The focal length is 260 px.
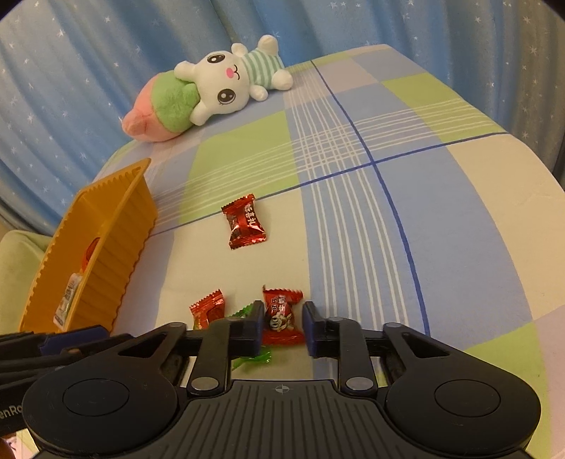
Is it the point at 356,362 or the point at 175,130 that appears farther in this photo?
the point at 175,130

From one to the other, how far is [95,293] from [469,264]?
12.43 inches

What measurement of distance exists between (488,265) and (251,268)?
18.0cm

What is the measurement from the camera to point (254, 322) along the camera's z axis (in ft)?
0.327

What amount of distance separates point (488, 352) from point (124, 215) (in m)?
0.331

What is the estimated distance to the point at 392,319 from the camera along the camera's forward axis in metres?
0.148

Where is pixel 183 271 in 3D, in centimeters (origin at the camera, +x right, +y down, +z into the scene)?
(-9.4, 2.6, 24.0)

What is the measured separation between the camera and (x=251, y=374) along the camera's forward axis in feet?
0.528

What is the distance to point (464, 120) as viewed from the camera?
21.2 cm

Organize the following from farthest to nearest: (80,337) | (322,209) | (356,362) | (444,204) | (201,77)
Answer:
(201,77) > (322,209) > (444,204) > (80,337) > (356,362)

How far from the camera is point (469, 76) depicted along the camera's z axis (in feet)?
1.584

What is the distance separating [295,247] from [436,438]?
178 millimetres

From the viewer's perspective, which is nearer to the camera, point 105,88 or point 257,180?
point 257,180

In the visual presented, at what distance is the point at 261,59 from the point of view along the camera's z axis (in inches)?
14.48

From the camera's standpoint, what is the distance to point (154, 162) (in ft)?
1.417

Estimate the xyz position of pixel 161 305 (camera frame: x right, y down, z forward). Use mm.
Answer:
(-114, 58, 227)

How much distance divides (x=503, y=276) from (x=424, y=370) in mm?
128

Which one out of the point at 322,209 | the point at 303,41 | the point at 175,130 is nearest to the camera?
the point at 322,209

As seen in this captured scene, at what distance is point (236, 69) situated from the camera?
0.360 meters

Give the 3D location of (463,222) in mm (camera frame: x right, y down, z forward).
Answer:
(133, -16, 160)

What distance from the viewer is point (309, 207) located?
225mm

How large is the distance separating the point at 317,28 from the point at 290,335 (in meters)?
0.629

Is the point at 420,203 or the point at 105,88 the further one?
the point at 105,88
